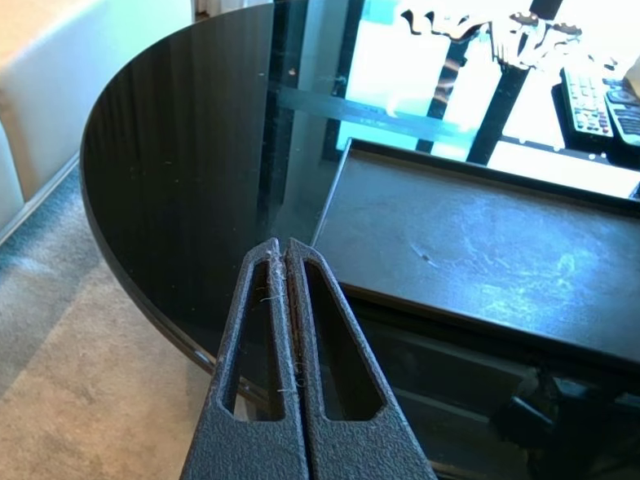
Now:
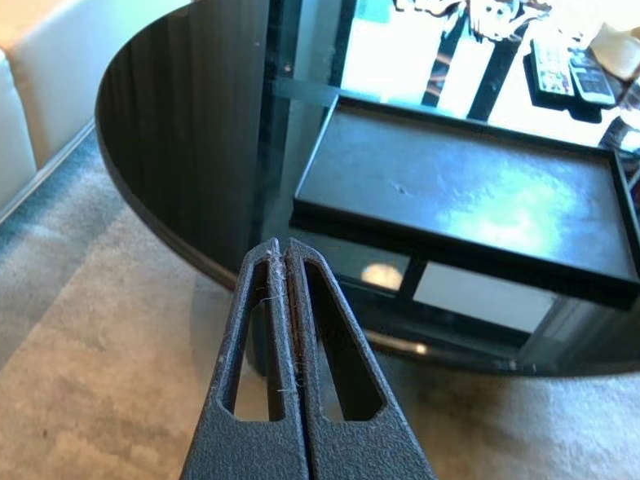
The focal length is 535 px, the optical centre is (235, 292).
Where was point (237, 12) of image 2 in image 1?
[240, 38]
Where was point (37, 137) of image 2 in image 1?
[24, 167]
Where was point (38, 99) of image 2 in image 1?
[25, 129]
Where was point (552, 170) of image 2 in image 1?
[594, 231]
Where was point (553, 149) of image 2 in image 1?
[594, 204]
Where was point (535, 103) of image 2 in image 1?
[568, 145]
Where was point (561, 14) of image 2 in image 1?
[591, 38]
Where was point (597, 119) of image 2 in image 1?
[639, 165]
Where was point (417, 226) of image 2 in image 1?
[444, 306]
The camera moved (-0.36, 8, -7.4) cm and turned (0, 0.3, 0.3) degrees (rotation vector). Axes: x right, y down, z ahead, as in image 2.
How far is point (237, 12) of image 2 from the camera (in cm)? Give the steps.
In image 1: (240, 38)
Lens distortion: small
Corrected for the turn = (240, 38) rotated by (0, -0.3, -0.3) degrees = (236, 38)
Disparity in y = 38 - 12 = 26 px
Pixels from centre = 38 - 292 = -254 px
Depth = (focal length * move down - pixels from centre * move ahead) / disparity = (535 * 8 - (-254) * (-7.4)) / 26 = (4280 - 1879.6) / 26 = 2400.4 / 26 = 92.3 cm
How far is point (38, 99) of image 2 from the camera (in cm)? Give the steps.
In image 1: (25, 129)
Lens distortion: small
Corrected for the turn = (25, 129) rotated by (0, -0.3, -0.3) degrees = (21, 130)
Disparity in y = 130 - 99 = 31 px
Pixels from centre = 130 - 292 = -162 px
Depth = (focal length * move down - pixels from centre * move ahead) / disparity = (535 * 8 - (-162) * (-7.4)) / 31 = (4280 - 1198.8) / 31 = 3081.2 / 31 = 99.4 cm
